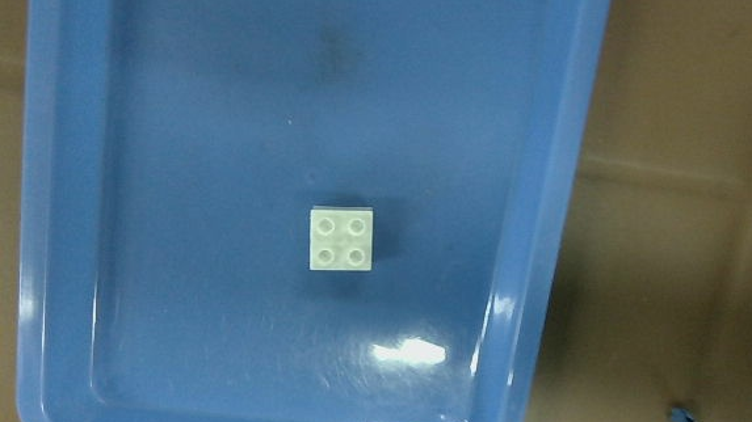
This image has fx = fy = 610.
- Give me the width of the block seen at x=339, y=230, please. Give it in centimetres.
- 3.2 cm or so.
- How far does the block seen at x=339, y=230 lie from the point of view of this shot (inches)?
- Estimated at 12.5 in.
